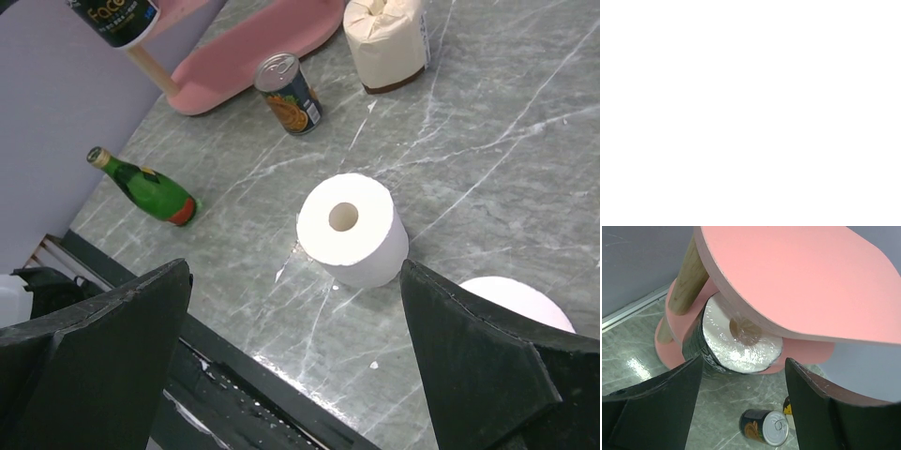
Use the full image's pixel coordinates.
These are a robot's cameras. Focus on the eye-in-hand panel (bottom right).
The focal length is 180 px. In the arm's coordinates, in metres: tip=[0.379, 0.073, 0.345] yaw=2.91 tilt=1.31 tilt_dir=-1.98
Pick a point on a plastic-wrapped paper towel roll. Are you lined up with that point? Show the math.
Plastic-wrapped paper towel roll: pixel (742, 343)
Going straight down, the gripper lands at: (726, 367)
Offset right in the image ~ 0.016 m
Offset up in the image ~ 0.027 m
Image right, in the arm's axes = (cos(yaw), sin(yaw)) = (cos(2.91), sin(2.91)) = (-0.973, 0.230)
Image up, in the arm's axes = (-sin(yaw), cos(yaw)) = (-0.230, -0.973)
Move = offset right * image right + offset up * image up = 0.016 * (-0.973, 0.230) + 0.027 * (-0.230, -0.973) = (-0.022, -0.023) m
Target = tip + move = (0.379, 0.073) + (-0.022, -0.023) = (0.357, 0.050) m
Length of the move = sqrt((-0.022)**2 + (-0.023)**2) = 0.032 m
Lined up (within 0.02 m)? 0.032 >= 0.02, so no
